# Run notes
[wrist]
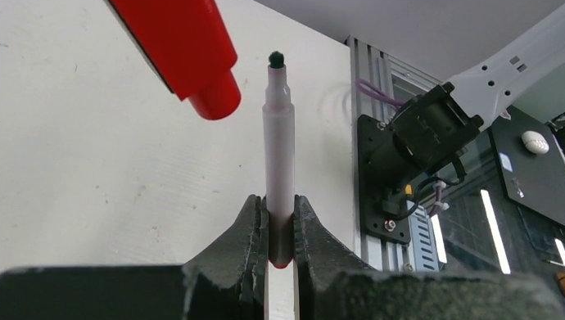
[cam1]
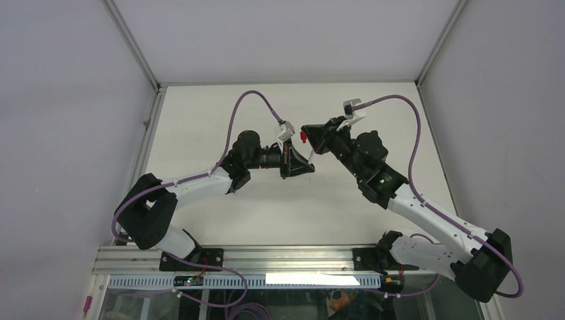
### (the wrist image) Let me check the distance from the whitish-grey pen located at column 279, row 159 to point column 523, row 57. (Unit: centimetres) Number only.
36.3

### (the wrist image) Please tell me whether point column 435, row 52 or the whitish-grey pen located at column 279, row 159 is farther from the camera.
point column 435, row 52

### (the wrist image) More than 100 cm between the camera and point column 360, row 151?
no

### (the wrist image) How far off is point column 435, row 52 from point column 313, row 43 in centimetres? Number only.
25.3

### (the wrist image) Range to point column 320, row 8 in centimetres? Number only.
62.1

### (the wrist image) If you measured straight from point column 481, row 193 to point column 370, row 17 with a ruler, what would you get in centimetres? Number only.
35.6

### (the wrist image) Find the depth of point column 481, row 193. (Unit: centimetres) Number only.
57.2

